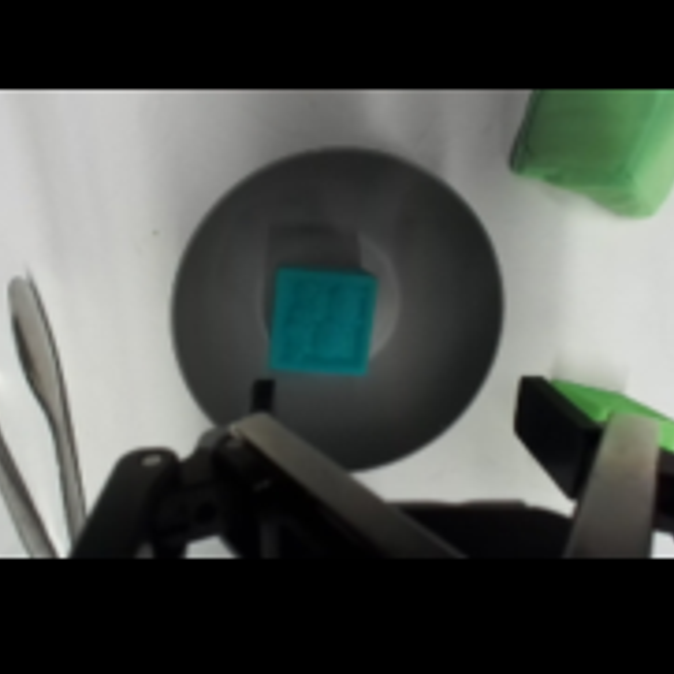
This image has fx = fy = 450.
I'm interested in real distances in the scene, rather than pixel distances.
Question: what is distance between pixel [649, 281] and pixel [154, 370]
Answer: 33.9 centimetres

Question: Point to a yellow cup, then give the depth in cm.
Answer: I can't see the yellow cup here.

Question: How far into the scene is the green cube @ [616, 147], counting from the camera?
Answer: 25.2 centimetres

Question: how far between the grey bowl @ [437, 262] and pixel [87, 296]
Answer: 22.0 centimetres

